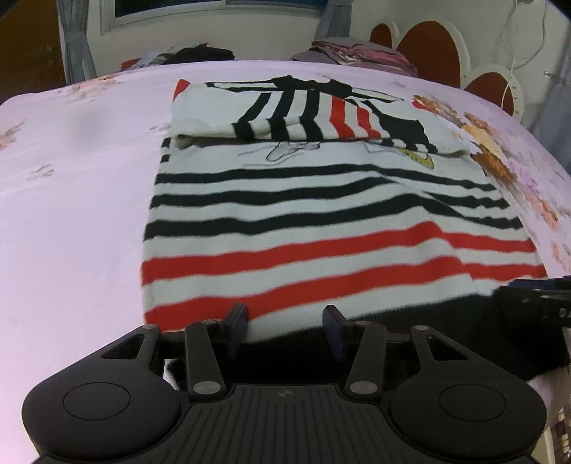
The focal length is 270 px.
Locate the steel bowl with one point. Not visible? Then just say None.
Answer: None
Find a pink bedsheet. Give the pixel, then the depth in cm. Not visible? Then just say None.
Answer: (x=71, y=178), 21.5 cm
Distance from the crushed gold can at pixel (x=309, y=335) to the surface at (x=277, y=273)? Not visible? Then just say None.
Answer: None
